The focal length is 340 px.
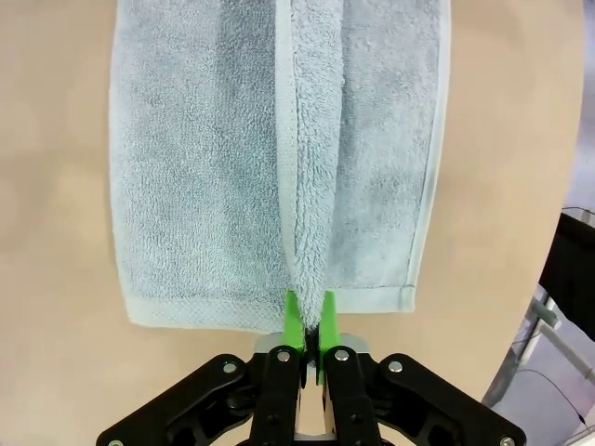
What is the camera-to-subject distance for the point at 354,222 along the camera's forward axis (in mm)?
186

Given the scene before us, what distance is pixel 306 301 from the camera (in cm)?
13.0

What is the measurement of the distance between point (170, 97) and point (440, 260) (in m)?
0.18

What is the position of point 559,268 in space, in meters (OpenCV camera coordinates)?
(0.657, 0.095, 0.669)

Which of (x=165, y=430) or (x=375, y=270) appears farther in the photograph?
(x=375, y=270)

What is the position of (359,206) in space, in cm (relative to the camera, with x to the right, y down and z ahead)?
(3.3, -1.3, 18.3)

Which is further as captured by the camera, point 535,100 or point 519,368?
point 519,368

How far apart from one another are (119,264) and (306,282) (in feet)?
0.40

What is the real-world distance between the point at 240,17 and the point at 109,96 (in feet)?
0.27

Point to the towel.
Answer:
(280, 158)

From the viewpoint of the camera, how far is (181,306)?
18.4 centimetres

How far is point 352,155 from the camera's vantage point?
173mm

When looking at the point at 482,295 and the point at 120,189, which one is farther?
the point at 482,295

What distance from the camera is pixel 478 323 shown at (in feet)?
0.73

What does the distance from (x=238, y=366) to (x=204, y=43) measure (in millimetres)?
148

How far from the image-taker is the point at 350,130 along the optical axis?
0.17 metres

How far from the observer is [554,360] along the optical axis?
1.52m

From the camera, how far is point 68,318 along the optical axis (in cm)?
19.2
